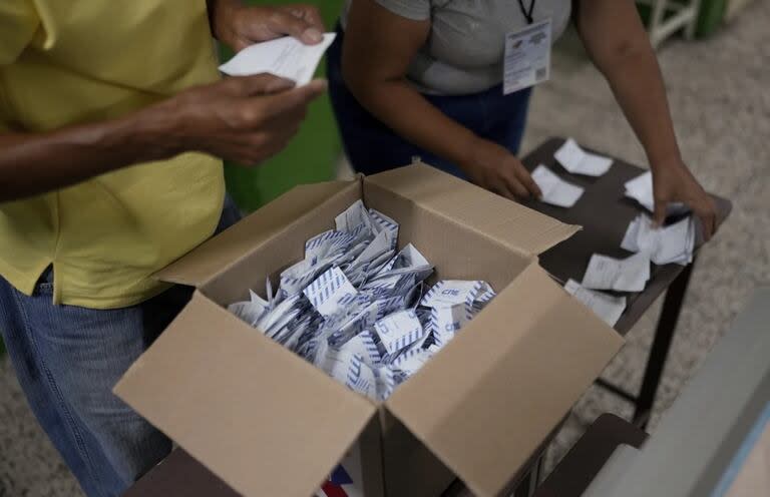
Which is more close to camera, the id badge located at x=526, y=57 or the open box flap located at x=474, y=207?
The open box flap.
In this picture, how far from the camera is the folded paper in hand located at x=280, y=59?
1.39 m.
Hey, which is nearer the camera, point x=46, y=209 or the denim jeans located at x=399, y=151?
Point x=46, y=209.
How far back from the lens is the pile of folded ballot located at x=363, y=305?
1.45 m.
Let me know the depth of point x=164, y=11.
1.41 m.
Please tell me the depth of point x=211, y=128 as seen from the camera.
1.28 m.
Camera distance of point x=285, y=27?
1.46 m.
